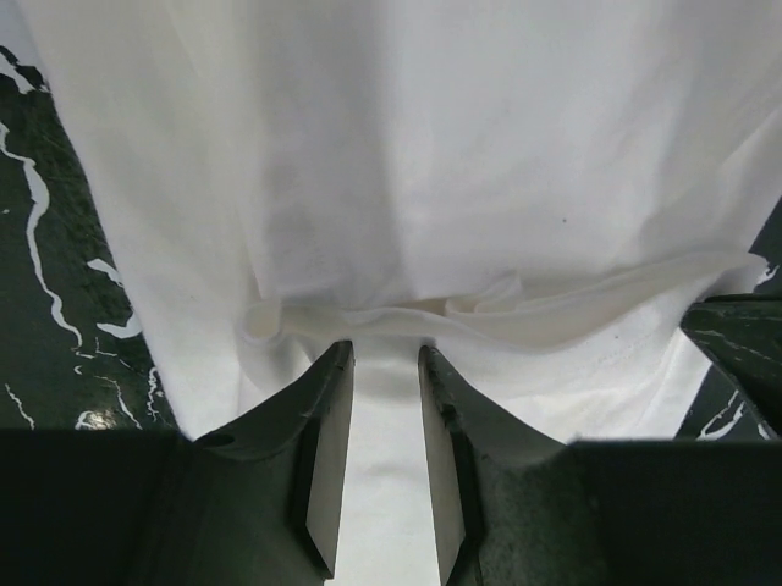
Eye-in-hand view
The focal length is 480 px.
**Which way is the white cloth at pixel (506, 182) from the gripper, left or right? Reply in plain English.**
right

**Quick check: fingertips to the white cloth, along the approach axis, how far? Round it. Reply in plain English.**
3 cm or so.

